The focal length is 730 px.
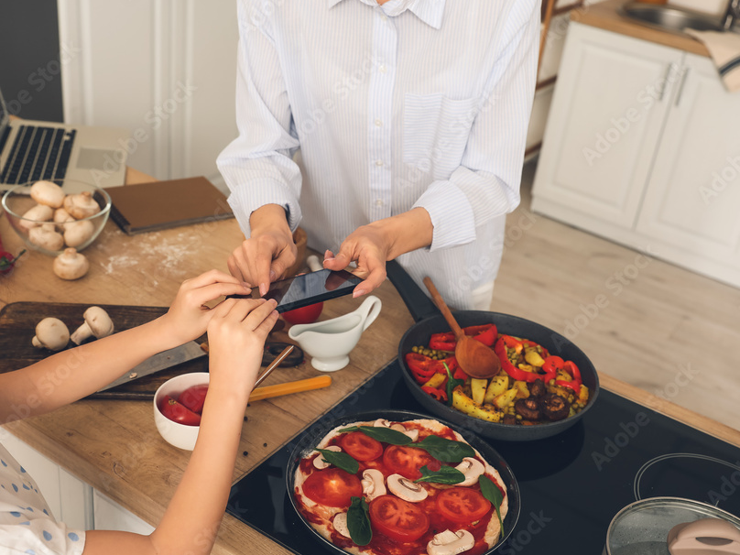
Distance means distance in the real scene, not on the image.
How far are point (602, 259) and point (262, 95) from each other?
238 centimetres

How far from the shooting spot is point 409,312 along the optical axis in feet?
4.26

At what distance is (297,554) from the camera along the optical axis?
0.83 meters

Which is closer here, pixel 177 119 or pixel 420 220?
pixel 420 220

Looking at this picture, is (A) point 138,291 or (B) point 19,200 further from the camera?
(B) point 19,200

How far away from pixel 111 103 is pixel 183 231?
1.43 m

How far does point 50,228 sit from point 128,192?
0.26 m

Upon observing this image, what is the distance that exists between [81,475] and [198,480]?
0.27m

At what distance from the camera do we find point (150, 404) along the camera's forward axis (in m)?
1.06

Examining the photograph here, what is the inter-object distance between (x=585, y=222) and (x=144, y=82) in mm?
2124

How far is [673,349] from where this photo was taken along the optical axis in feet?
9.32

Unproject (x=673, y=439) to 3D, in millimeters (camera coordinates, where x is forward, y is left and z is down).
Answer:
(1067, -446, 237)

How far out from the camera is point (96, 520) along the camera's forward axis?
104cm

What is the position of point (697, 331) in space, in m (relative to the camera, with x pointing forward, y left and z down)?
(2.95, -1.33, 0.22)

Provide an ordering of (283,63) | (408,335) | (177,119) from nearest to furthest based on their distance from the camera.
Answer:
(408,335) → (283,63) → (177,119)

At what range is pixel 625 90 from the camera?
127 inches

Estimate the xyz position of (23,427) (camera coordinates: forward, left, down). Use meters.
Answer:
(1.01, 0.47, 0.20)

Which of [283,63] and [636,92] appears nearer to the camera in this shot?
[283,63]

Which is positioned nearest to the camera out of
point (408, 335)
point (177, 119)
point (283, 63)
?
point (408, 335)

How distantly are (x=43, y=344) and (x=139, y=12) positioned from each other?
6.19 feet

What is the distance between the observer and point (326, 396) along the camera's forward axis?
3.60 feet

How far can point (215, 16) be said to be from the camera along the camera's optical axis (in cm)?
296

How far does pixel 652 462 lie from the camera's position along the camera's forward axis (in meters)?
1.02
